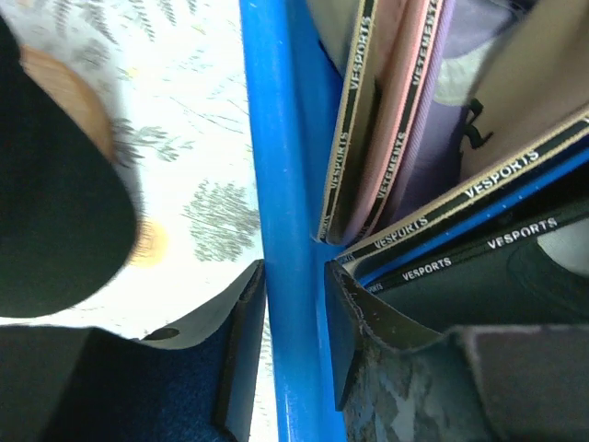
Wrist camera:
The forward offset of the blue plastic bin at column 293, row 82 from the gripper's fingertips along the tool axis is 5 cm.
